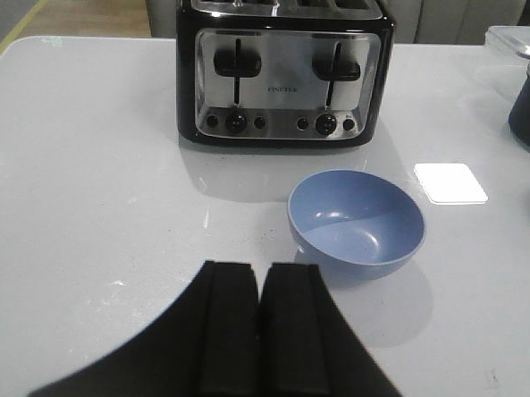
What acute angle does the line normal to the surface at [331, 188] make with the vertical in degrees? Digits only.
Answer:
68
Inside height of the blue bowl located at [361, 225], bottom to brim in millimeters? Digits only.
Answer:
53
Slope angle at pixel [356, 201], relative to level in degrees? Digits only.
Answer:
62
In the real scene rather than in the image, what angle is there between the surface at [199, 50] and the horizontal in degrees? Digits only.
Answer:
90
